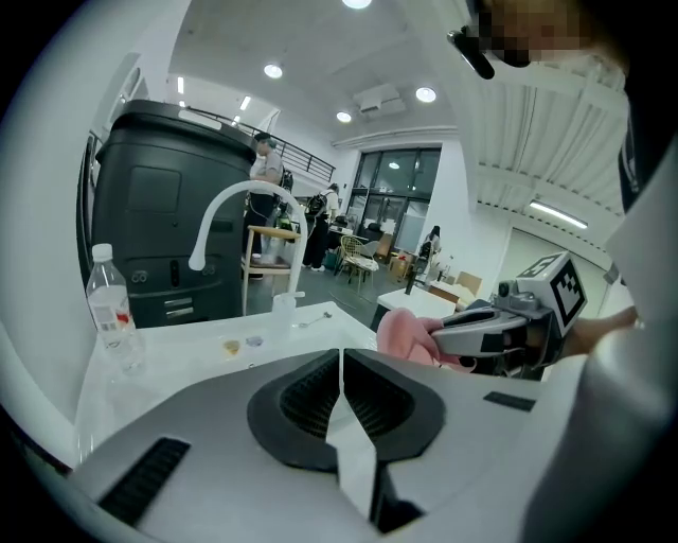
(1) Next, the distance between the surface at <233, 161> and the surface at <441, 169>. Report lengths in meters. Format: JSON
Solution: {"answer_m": 5.6}
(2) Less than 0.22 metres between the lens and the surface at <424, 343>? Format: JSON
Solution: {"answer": true}
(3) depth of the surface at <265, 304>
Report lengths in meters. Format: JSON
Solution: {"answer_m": 1.4}
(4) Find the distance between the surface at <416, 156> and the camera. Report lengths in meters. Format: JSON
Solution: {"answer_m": 4.6}
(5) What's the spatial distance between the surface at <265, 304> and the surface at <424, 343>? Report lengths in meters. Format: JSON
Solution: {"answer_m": 1.5}
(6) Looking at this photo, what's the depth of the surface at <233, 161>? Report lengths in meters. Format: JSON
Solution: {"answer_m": 0.4}
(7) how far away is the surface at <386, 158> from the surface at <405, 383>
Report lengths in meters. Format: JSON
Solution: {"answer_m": 7.4}
